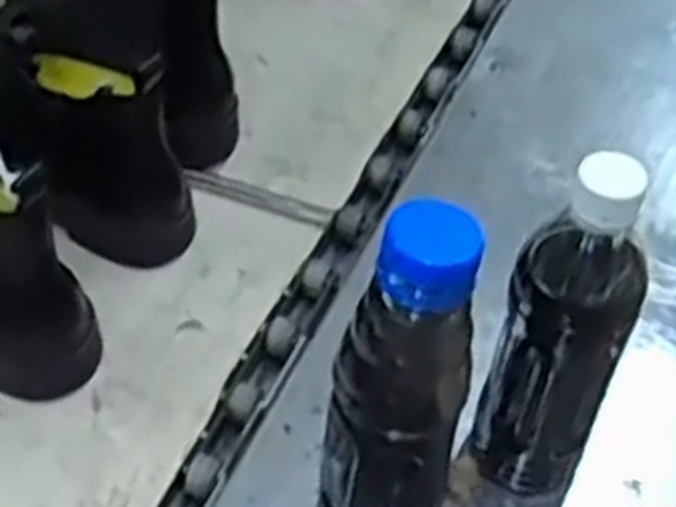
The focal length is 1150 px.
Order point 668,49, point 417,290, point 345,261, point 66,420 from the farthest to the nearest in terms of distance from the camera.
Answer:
point 668,49 > point 345,261 > point 66,420 > point 417,290

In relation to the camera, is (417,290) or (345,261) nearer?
(417,290)

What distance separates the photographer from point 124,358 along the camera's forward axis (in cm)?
72.1

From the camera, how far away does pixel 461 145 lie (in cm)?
83.8

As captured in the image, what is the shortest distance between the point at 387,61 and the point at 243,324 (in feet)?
0.986

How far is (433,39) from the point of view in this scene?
0.956m

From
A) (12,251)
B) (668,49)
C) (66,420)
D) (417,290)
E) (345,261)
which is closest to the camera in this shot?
(417,290)

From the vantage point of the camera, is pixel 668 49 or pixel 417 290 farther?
pixel 668 49

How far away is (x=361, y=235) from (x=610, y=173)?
0.330 m

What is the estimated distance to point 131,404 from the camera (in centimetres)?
69.7

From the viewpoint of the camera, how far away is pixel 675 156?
0.838m

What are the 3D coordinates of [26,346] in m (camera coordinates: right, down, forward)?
(-0.187, 0.056, 0.675)

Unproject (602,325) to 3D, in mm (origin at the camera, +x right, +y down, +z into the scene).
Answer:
(121, 34, 538)

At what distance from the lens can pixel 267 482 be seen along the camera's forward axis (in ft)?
2.037

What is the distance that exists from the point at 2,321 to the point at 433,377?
0.287m

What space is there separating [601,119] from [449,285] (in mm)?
440

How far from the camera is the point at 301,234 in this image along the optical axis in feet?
2.607

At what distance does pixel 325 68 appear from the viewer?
93.1cm

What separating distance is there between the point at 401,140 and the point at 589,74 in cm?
14.7

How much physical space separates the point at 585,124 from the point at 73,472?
443 millimetres

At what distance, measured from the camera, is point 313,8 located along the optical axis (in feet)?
3.201

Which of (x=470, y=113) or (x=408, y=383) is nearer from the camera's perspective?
(x=408, y=383)

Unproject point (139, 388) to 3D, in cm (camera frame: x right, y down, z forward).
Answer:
(-12.4, 8.4, 70.7)
